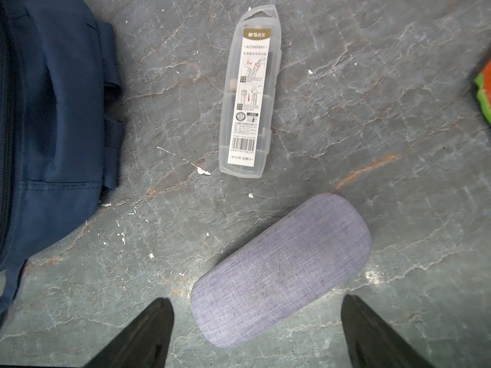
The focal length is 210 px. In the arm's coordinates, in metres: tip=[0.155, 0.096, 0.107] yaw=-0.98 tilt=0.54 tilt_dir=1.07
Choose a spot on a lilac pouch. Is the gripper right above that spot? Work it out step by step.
Lilac pouch: at (310, 252)
Going straight down, the gripper lands at: (277, 258)
Gap right in the picture ≈ 0.024 m
Gap up in the picture ≈ 0.005 m
Picture right, in the arm's axes = (cos(yaw), sin(yaw)) = (cos(-0.98), sin(-0.98)) = (0.557, -0.830)
Picture up, in the arm's axes = (-sin(yaw), cos(yaw)) = (0.830, 0.557)
Move = gap right * picture right + gap up * picture up = 0.024 * (0.557, -0.830) + 0.005 * (0.830, 0.557) = (0.018, -0.017) m
Goal = tip + move = (0.155, 0.096) + (0.018, -0.017) = (0.173, 0.079) m
Length of the move = sqrt(0.018^2 + (-0.017)^2) = 0.025 m
Lined up (within 0.02 m)? 0.025 >= 0.02, so no
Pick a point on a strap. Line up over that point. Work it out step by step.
Strap: at (113, 127)
Going straight down, the gripper lands at: (277, 258)
Gap right in the picture ≈ -0.172 m
Gap up in the picture ≈ 0.109 m
Picture right, in the arm's axes = (cos(yaw), sin(yaw)) = (cos(-0.98), sin(-0.98)) = (0.557, -0.830)
Picture up, in the arm's axes = (-sin(yaw), cos(yaw)) = (0.830, 0.557)
Move = gap right * picture right + gap up * picture up = -0.172 * (0.557, -0.830) + 0.109 * (0.830, 0.557) = (-0.005, 0.203) m
Goal = tip + move = (0.155, 0.096) + (-0.005, 0.203) = (0.150, 0.299) m
Length of the move = sqrt((-0.005)^2 + 0.203^2) = 0.203 m
Lined up already (within 0.02 m)? 0.203 >= 0.02, so no
